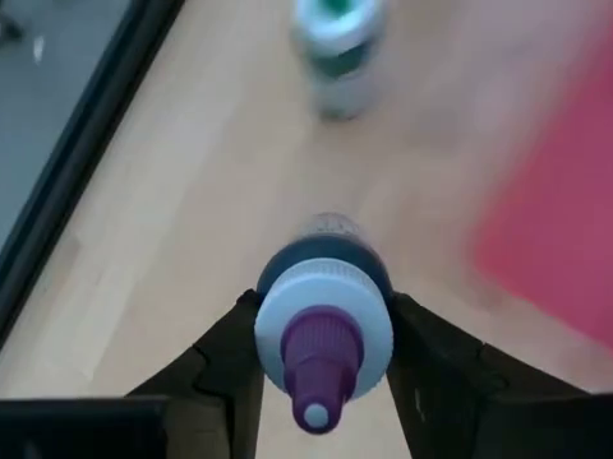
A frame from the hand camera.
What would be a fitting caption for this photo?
A robot's-eye view of a gripper at work above a pale wooden tabletop.
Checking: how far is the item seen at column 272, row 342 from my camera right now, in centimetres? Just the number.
8.3
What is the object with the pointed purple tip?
It is a small bottle with a white and purple cap.
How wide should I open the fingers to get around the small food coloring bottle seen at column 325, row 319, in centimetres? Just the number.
3.7
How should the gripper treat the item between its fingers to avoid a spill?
Hold it upright and squeeze gently.
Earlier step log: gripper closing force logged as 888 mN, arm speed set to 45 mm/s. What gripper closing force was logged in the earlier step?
888 mN
